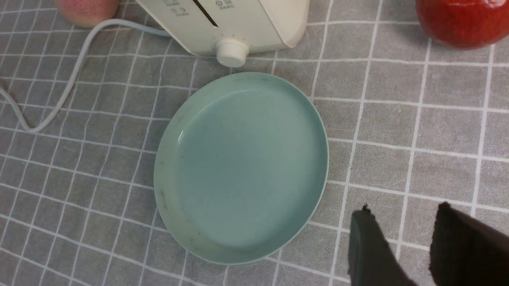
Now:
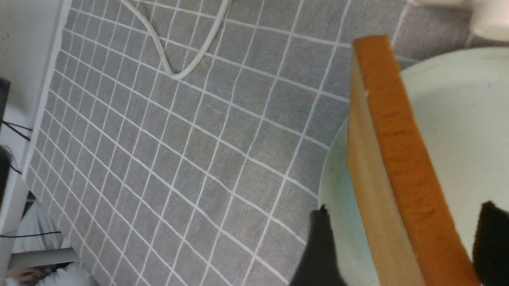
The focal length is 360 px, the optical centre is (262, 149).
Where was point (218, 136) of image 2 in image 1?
[74, 169]
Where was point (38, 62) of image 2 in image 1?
out of view
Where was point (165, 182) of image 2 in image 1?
[24, 223]
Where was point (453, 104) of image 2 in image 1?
[227, 109]
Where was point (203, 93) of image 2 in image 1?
[59, 138]
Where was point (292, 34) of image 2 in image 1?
[128, 85]
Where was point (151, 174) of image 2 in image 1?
[9, 220]
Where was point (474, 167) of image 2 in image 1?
[242, 142]
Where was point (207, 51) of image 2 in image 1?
[62, 107]
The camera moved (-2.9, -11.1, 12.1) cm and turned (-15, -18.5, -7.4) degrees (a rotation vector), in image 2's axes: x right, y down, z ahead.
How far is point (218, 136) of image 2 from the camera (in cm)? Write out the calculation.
Match in image 1: (74, 169)
Lens distortion: small
With the camera's turn undone = (74, 169) rotated by (15, 18.5, 7.4) degrees = (207, 60)
Shift in y = 60 − 136 = -76 px
Pixels from centre = 60 − 149 = -89 px
Depth = (focal length × move down − pixels from centre × move ahead) / shift = (360 × (-11.1) − (-89) × 12.1) / (-76) = (-3996 − (-1076.9)) / (-76) = -2919.1 / (-76) = 38.4 cm
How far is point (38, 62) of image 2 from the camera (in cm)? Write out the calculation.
Match in image 1: out of view, so can't triangulate
Estimated depth ≈ 78.4 cm
